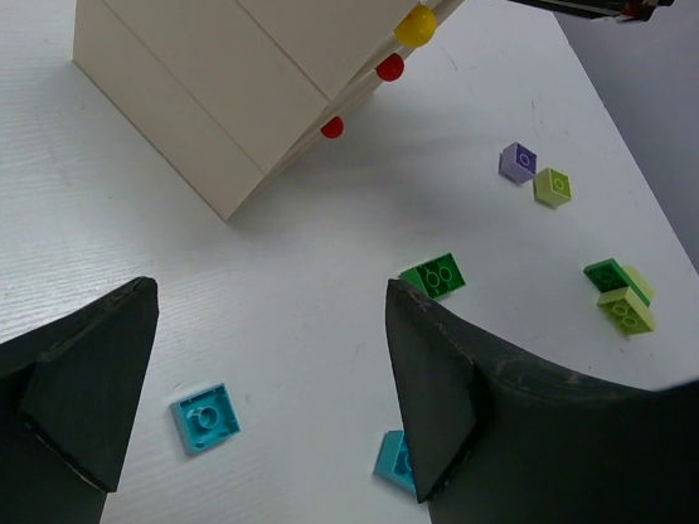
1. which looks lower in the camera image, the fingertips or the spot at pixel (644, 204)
The fingertips
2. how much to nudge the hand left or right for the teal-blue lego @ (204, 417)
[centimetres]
Left by 4.7 cm
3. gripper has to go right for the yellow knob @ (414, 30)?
Yes
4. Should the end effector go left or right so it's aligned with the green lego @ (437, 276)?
Right
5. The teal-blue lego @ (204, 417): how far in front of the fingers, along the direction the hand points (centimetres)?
2.6 cm
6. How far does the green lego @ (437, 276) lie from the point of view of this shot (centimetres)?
42.1 cm
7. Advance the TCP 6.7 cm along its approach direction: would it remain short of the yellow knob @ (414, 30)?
Yes
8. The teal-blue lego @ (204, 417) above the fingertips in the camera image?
No
